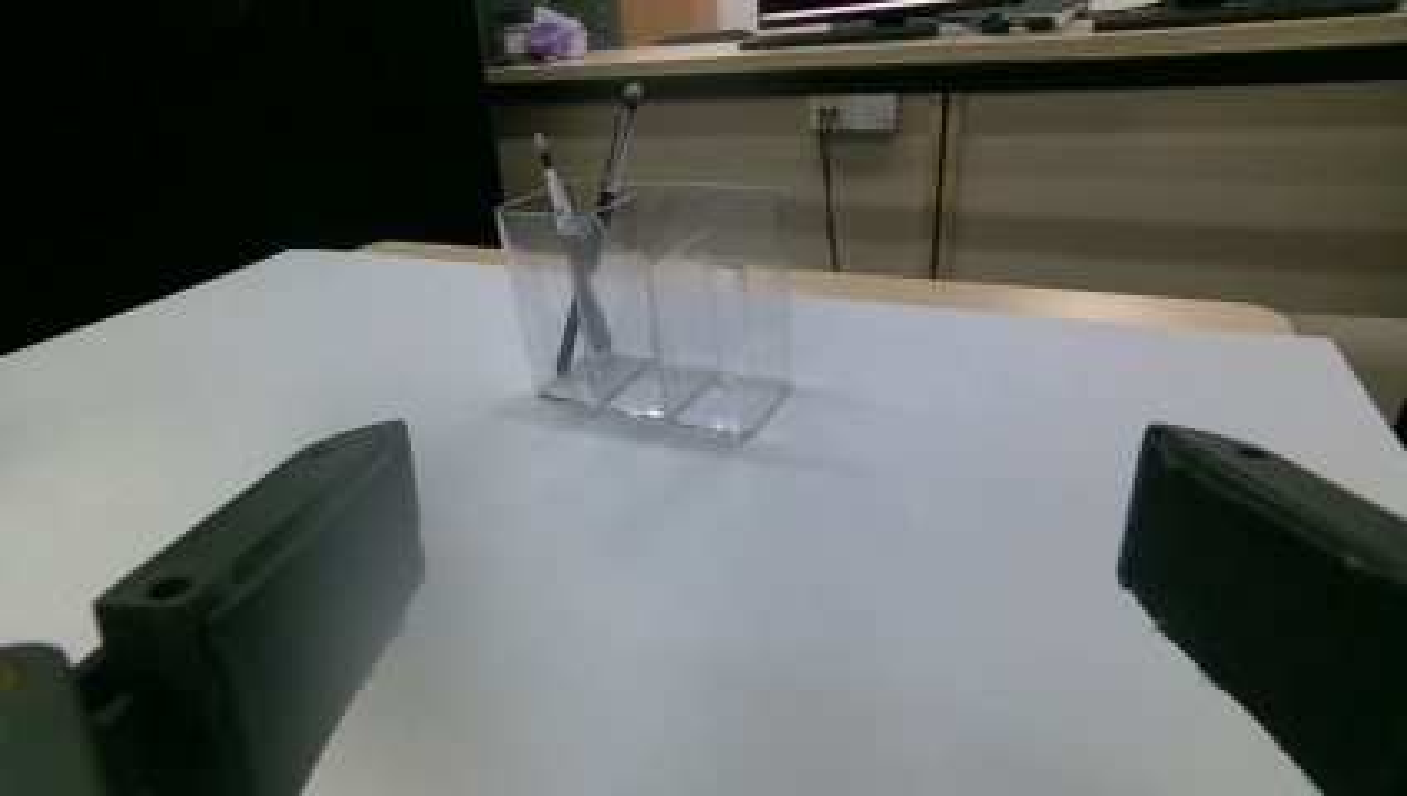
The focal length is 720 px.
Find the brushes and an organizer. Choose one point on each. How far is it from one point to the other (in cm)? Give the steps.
Brushes: pixel (582, 257), depth ~ 32.2 cm
Organizer: pixel (665, 306), depth ~ 31.3 cm
Difference across the image ~ 4.4 cm
Depth difference = 32.2 - 31.3 = 0.9 cm
Straight-line distance = sqrt(difference across the image**2 + depth difference**2) = sqrt(4.4**2 + 0.9**2) = 4.5 cm
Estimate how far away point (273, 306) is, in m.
0.543
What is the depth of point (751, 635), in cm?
22.9
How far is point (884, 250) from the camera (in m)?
1.572
